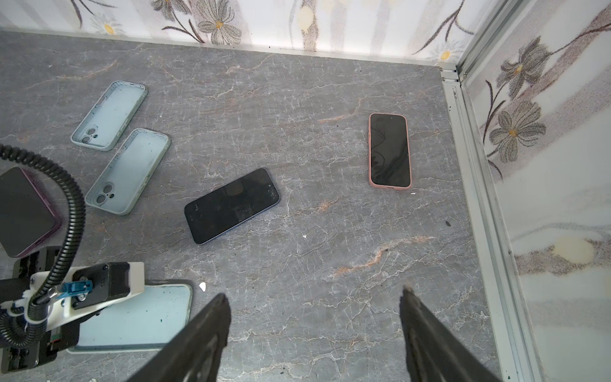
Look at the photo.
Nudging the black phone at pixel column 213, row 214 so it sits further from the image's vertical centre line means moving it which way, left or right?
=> left
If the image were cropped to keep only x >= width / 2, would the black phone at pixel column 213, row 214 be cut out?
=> yes
